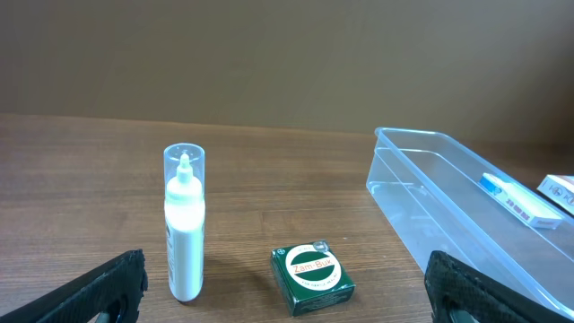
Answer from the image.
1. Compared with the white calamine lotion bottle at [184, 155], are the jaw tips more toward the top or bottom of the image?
The jaw tips are closer to the bottom edge than the white calamine lotion bottle at [184, 155].
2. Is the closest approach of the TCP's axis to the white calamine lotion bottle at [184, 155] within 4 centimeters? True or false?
false
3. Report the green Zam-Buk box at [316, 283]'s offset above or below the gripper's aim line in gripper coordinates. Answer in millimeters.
Go 149 millimeters down.
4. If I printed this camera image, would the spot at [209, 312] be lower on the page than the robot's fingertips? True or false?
True.
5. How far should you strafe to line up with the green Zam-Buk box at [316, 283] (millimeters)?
27 millimeters to the right or so.
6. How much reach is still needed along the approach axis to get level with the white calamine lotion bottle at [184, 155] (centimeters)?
12.0 centimeters or so.
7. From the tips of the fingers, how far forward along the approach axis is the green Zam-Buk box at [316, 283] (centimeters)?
Approx. 12.3 centimeters.
